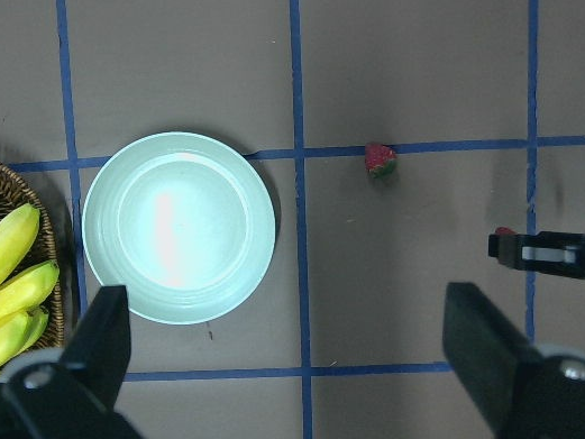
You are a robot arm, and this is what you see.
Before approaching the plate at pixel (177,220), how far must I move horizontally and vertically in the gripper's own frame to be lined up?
Move 9.4 cm left and 9.7 cm down.
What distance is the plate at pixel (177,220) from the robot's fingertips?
That's about 40.1 cm.
